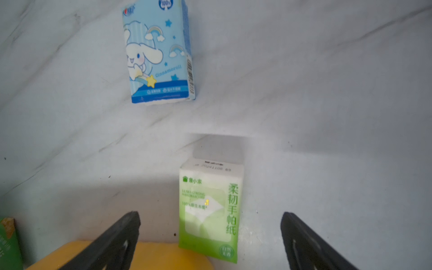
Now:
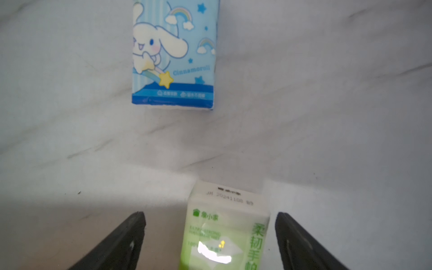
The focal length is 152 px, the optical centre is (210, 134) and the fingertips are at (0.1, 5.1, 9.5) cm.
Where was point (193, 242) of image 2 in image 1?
[185, 202]
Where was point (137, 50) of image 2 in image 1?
[130, 63]
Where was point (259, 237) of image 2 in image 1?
[235, 194]
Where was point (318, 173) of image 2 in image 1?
[291, 141]
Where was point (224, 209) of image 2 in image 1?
[206, 175]
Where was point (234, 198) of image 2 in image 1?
[215, 167]
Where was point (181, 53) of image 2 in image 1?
[158, 59]
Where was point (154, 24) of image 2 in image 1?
[138, 42]
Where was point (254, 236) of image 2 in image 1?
[231, 194]
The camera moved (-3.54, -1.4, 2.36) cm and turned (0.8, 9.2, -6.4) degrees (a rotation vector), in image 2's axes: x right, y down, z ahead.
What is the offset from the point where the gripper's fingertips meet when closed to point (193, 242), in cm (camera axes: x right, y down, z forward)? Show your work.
Match in image 1: (185, 202)
Lens distortion: small
With the camera's turn undone = (185, 202) rotated by (-0.8, -9.2, 6.4) degrees = (151, 203)
Disparity in x = 151 - 193 = -42 px
Pixels from centre = 151 - 210 = -59 px
Depth = (focal length × move right - pixels from centre × move ahead) / disparity = (152 × (-3.54) - (-59) × 2.36) / (-42) = (-538.08 - (-139.24)) / (-42) = -398.84 / (-42) = 9.5 cm
Right of the camera ≈ -1.1 cm
Down from the camera ≈ 6.3 cm
From the fingertips = (right, down, depth) - fingertips = (-1.1, 6.3, 9.5) - (0.1, 5.1, 9.5) = (-1.2, 1.2, 0.0) cm
Between the fingers? maybe
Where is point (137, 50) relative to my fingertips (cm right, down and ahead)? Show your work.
Match in image 1: (130, 63)
Lens distortion: small
With the camera's turn undone = (130, 63) rotated by (-0.8, -9.2, 6.4) degrees = (106, 48)
Disparity in x = 106 - 137 = -31 px
Pixels from centre = 106 - 210 = -104 px
Depth = (focal length × move right - pixels from centre × move ahead) / disparity = (152 × (-3.54) - (-104) × 2.36) / (-31) = (-538.08 - (-245.44)) / (-31) = -292.64 / (-31) = 9.4 cm
Right of the camera ≈ -4.6 cm
Down from the camera ≈ -4.9 cm
From the fingertips = (right, down, depth) - fingertips = (-4.6, -4.9, 9.4) - (0.1, 5.1, 9.5) = (-4.7, -10.0, -0.1) cm
Between the fingers? no
